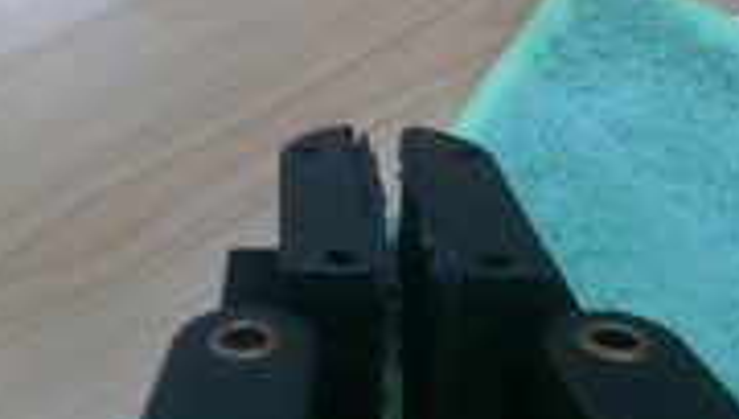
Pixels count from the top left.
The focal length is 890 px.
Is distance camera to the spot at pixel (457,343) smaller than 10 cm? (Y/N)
Y.
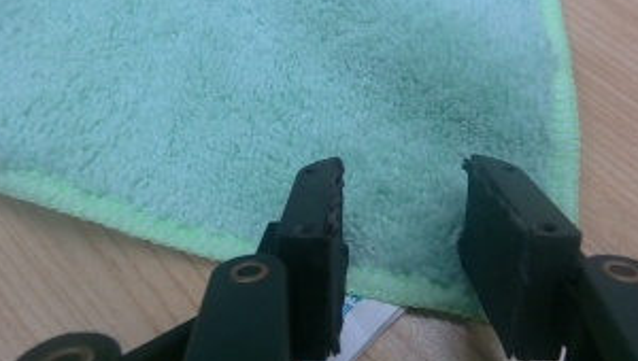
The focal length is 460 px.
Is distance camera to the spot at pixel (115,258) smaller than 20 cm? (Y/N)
Y.
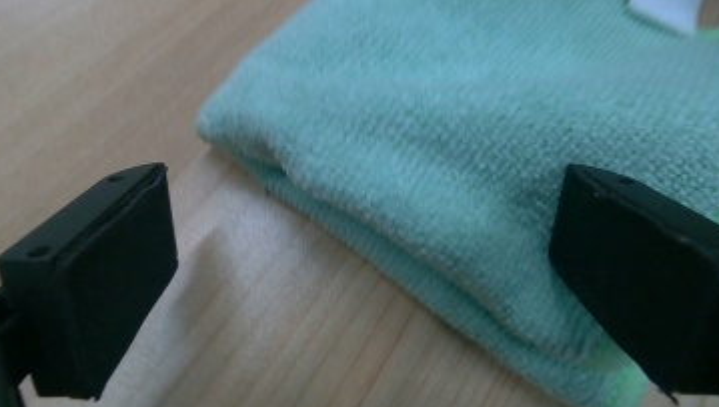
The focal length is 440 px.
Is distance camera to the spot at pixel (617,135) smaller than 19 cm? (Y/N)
Y.
